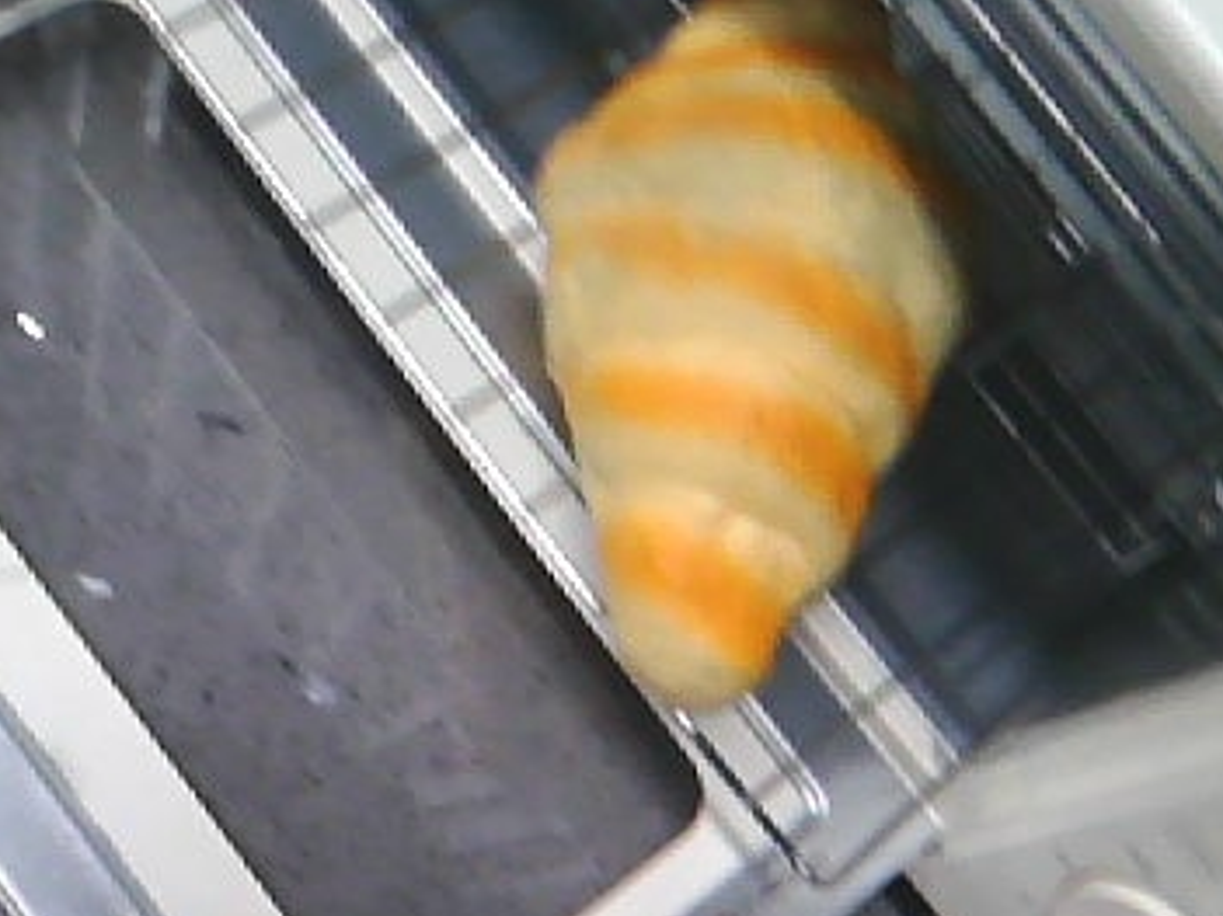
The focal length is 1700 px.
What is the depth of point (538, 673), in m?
0.386
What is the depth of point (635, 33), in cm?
39.2
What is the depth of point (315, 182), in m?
0.355
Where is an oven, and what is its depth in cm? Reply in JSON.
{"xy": [60, 249], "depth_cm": 38.0}
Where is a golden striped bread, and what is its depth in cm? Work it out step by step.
Location: (750, 266)
Edges: (684, 21), (824, 582)
Span in pixels = √((824 - 684)² + (582 - 21)²) = 578 px
True span ≈ 10.6 cm
Depth = focal length × true span / span in pixels = 1700 × 10.6 / 578 = 31.2 cm
